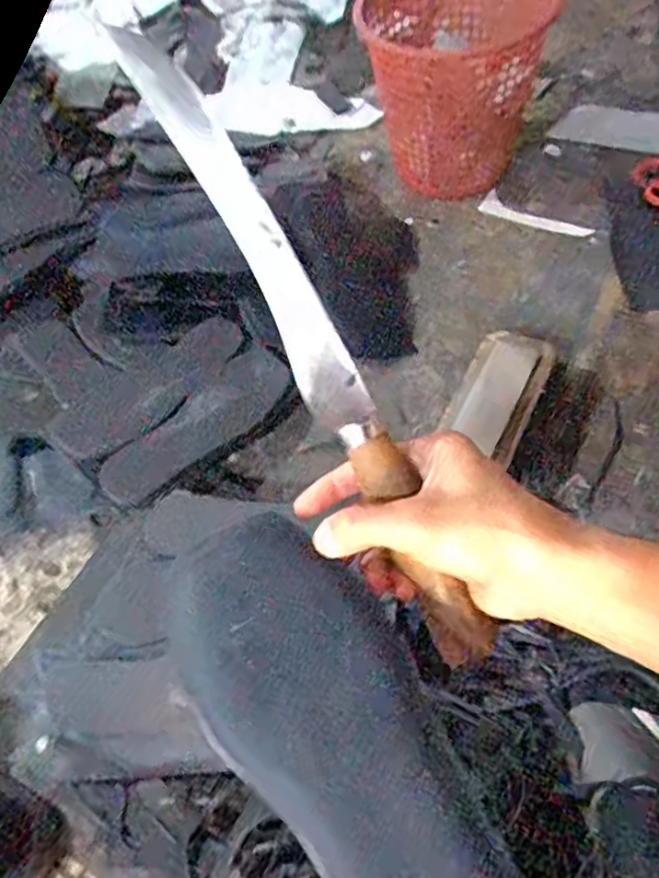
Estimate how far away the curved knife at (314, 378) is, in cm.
31.7
